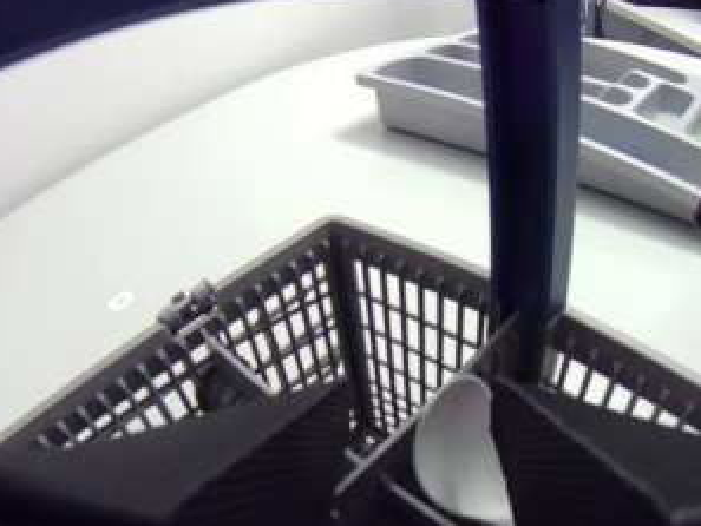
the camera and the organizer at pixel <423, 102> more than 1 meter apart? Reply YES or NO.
NO.
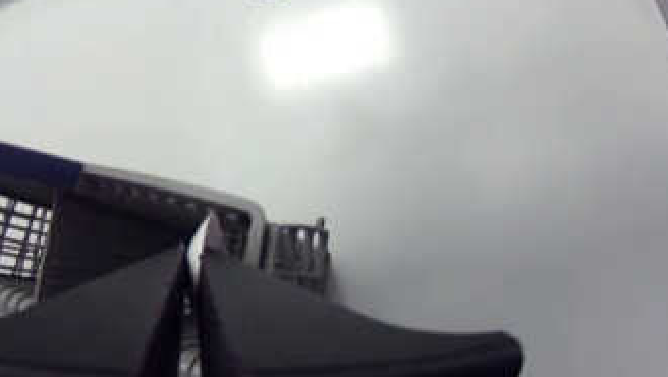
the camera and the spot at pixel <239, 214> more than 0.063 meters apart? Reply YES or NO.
YES.
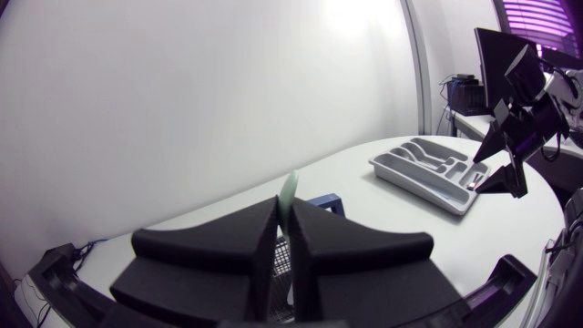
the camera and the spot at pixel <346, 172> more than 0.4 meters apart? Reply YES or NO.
YES.
